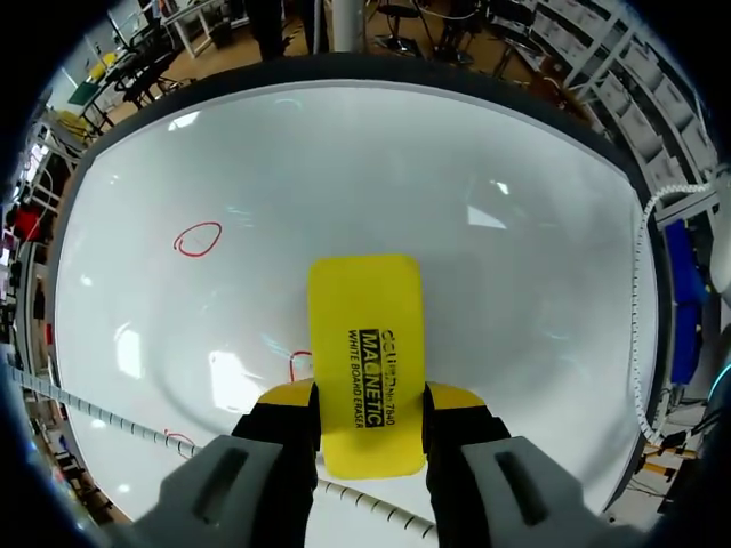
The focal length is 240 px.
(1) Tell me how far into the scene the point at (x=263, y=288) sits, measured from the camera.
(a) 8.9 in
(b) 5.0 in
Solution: b
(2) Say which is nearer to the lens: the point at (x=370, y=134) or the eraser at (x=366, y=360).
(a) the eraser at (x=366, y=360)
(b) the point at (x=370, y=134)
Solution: a
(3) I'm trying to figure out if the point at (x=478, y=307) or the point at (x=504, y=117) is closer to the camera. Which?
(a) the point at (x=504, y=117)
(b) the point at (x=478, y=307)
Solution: b
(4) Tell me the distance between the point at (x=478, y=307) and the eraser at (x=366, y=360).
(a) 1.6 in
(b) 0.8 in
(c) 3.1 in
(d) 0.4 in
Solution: c
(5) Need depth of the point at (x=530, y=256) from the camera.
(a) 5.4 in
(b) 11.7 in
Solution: a
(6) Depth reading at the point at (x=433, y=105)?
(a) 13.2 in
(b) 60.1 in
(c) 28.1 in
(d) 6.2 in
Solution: d
